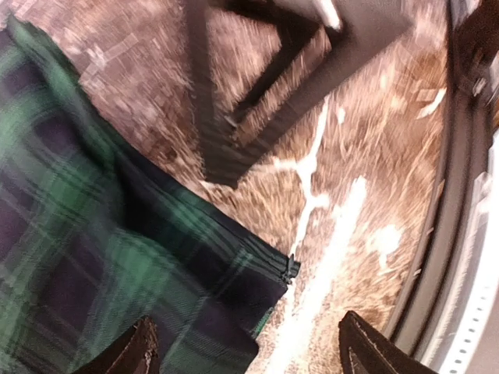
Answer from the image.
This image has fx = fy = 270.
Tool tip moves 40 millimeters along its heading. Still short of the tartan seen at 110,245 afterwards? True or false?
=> True
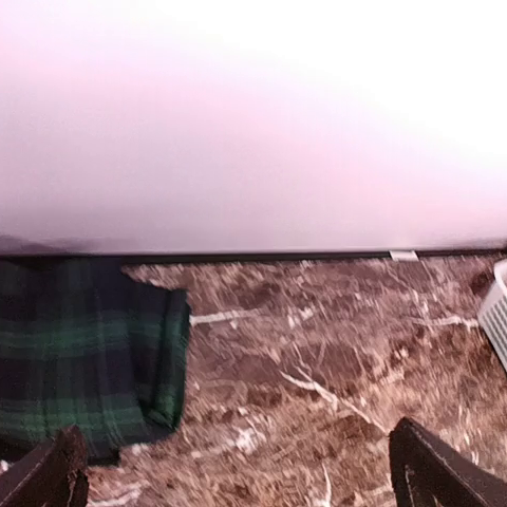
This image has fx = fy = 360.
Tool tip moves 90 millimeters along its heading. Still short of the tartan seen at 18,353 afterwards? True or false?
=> True
